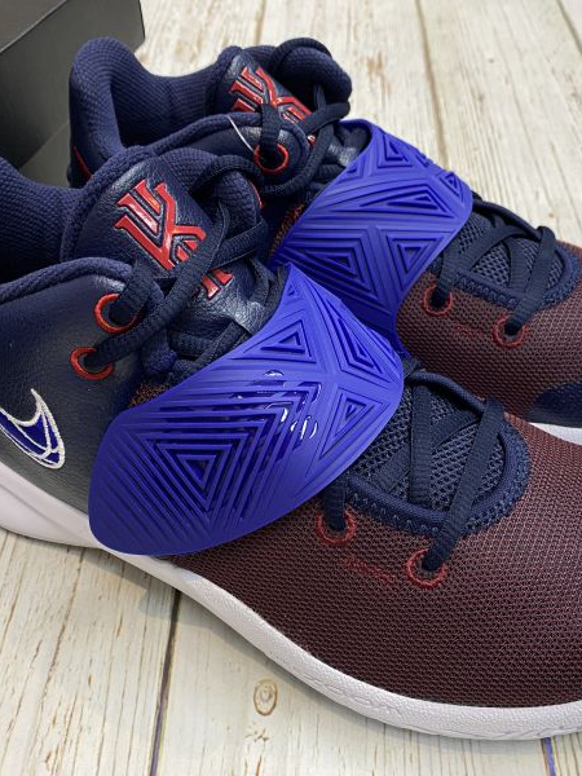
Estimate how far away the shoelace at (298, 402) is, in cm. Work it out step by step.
Edge pixels: (106, 428), (506, 428)
Physical span ≈ 11.5 cm
Span in the image = 506 - 106 = 400 px
Focal length ≈ 780 px
Depth = focal length * physical span / span in the image = 780 * 11.5 / 400 = 22.4 cm
